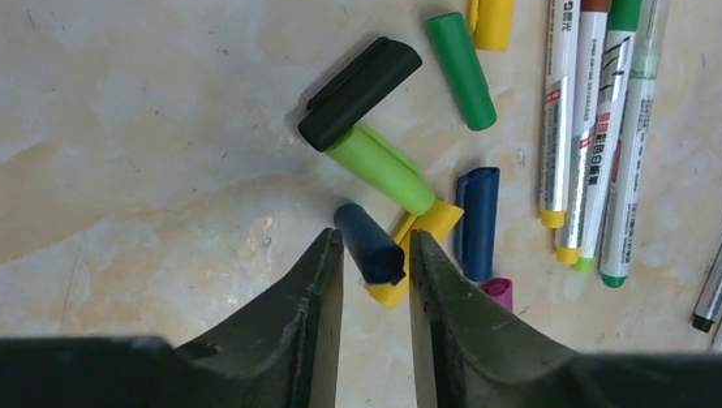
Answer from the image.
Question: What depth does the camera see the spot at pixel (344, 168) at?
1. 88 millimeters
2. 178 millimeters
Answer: 2

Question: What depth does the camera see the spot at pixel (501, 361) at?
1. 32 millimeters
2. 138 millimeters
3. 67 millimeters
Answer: 3

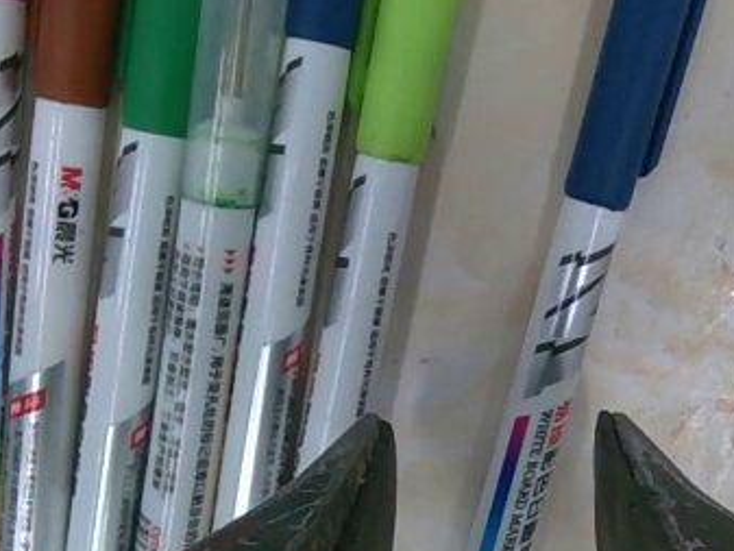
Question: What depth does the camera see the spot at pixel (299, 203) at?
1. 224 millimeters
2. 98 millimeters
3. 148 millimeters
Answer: 3

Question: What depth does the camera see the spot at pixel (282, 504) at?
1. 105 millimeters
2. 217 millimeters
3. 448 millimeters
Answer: 1

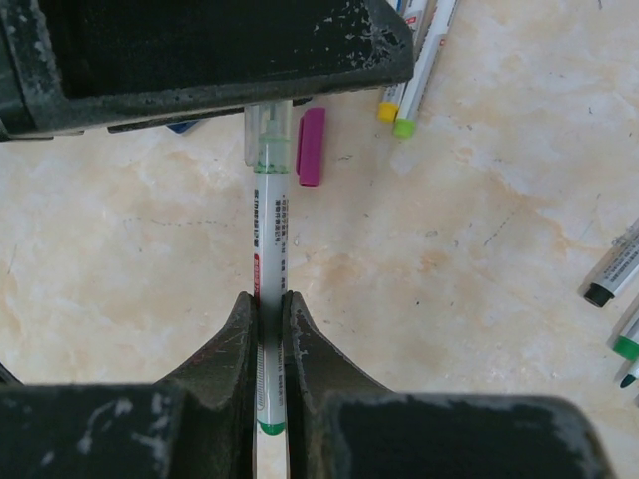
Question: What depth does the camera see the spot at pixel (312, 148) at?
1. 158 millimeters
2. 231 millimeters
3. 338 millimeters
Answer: 2

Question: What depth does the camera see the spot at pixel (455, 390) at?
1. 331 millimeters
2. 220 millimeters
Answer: 2

